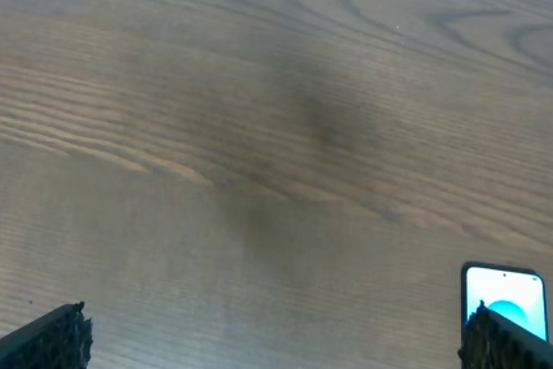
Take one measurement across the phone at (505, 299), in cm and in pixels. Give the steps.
True size ≈ 7.5 cm
Edges: (463, 293), (545, 306)
Size in pixels = sqrt((545 - 463)^2 + (306 - 293)^2) = 83 px
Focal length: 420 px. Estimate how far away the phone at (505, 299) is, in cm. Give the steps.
Distance from the camera = focal length * true size / size in pixels = 420 * 7.5 / 83 = 38.0 cm
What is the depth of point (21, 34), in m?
0.426
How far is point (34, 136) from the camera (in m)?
0.391
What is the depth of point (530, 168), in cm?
42.9
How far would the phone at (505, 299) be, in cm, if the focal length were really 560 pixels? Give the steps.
Distance from the camera = focal length * true size / size in pixels = 560 * 7.5 / 83 = 50.6 cm
